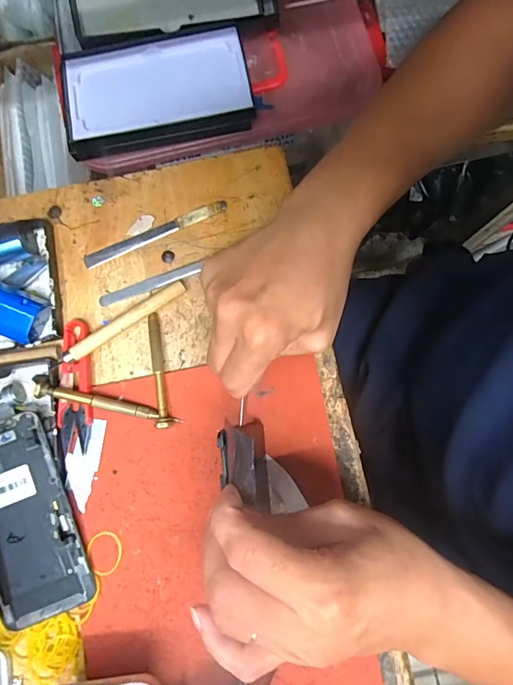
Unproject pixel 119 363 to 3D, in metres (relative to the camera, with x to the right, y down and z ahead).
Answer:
(-0.111, 0.017, 0.336)

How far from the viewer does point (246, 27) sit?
380mm

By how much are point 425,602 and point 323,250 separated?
0.657 feet

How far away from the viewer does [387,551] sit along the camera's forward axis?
218 mm

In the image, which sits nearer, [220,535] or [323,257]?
[220,535]

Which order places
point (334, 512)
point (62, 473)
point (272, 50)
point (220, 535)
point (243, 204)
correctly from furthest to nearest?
point (272, 50) > point (243, 204) > point (62, 473) > point (334, 512) > point (220, 535)

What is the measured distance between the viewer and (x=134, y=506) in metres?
0.315

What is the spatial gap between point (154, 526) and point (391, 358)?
12.00 inches

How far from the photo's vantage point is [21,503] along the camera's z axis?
1.000 feet

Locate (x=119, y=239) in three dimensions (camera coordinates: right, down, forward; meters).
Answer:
(-0.117, -0.089, 0.349)

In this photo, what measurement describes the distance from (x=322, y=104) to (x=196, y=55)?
13.0 centimetres

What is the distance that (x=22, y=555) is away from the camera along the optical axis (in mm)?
303

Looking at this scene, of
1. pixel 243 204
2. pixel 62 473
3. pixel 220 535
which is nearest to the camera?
pixel 220 535

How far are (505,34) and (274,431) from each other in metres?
0.310

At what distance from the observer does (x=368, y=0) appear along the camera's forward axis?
42.0cm

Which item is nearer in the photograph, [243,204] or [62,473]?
[62,473]

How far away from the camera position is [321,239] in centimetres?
24.9

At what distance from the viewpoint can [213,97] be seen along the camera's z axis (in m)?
0.368

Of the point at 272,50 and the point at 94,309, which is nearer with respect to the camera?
the point at 94,309

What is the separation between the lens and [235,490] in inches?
9.35

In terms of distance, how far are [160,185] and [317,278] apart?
192 mm

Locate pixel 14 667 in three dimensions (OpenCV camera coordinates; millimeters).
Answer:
(-173, 232, 306)

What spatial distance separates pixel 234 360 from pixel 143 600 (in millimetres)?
196
